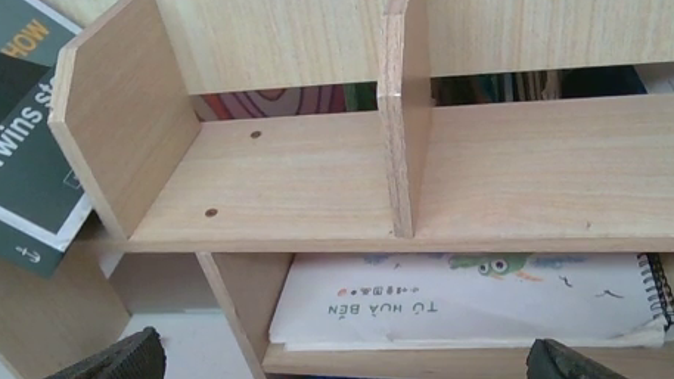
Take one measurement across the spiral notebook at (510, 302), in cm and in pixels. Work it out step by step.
Real size: about 29.0 cm
Edge pixels: (279, 302), (673, 302)
Size in pixels = 673 - 279 = 394 px
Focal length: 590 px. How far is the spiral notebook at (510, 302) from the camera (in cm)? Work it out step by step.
Depth = focal length * real size / size in pixels = 590 * 29.0 / 394 = 43.4 cm
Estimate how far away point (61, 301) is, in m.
0.583
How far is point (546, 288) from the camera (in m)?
0.427
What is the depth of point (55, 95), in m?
0.320
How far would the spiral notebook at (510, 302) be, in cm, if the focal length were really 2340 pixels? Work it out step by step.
Depth = focal length * real size / size in pixels = 2340 * 29.0 / 394 = 172.2 cm
